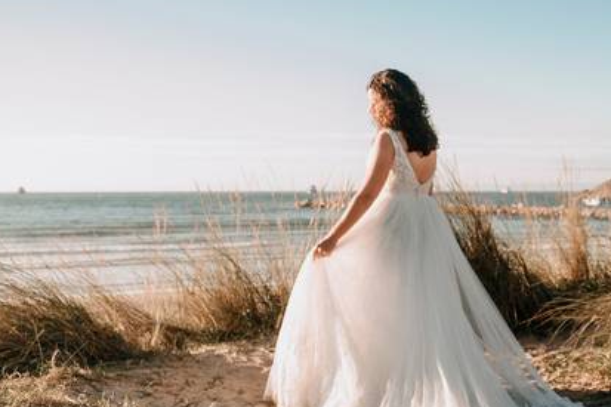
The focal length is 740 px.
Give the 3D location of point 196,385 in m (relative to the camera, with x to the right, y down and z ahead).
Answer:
(-0.78, 1.34, 5.49)

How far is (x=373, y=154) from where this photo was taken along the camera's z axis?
15.2 feet

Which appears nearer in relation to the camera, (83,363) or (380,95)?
(380,95)

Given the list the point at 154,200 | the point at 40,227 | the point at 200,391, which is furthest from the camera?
the point at 154,200

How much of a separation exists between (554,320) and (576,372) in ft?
4.04

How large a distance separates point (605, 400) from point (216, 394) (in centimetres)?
271

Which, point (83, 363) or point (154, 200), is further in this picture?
point (154, 200)

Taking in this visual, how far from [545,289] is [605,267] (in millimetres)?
649

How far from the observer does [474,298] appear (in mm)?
4780

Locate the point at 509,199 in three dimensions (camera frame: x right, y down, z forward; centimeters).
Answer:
(228, -4, 798)

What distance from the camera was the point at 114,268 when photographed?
1373cm

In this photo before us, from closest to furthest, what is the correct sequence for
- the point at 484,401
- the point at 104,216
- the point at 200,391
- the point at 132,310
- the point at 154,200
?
the point at 484,401 < the point at 200,391 < the point at 132,310 < the point at 104,216 < the point at 154,200

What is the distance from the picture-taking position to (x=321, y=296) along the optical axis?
4.82 metres

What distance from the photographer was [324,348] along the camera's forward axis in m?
4.82

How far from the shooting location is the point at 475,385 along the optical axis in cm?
423

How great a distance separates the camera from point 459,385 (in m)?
4.19

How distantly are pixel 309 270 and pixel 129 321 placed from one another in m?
2.63

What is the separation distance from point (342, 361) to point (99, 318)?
2.94 m

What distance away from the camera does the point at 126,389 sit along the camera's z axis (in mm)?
5245

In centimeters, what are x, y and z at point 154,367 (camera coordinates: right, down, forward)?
(-116, 130, 592)

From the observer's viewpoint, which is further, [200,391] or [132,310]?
[132,310]

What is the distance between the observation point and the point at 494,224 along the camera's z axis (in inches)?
285

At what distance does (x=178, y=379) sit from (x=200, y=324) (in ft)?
5.35
